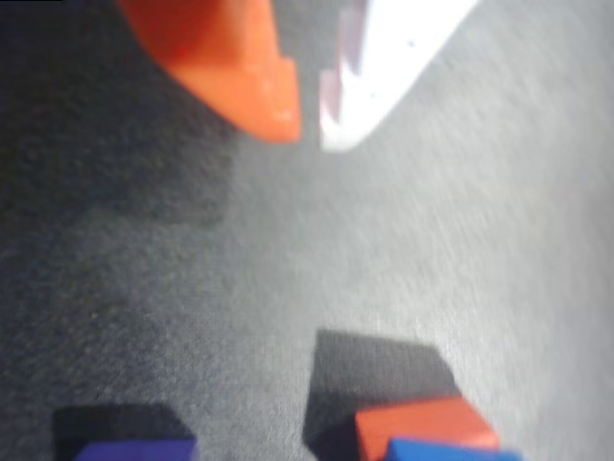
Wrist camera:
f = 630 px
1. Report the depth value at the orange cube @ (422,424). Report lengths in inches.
4.3 in
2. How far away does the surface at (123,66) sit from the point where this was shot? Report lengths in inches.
4.5 in
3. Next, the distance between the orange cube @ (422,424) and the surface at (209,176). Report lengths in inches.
2.4 in
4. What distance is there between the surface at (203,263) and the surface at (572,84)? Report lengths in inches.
3.3 in
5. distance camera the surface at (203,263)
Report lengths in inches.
4.7 in
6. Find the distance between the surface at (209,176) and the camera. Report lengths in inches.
4.7 in
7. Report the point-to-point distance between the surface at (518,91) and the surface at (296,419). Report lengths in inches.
3.2 in
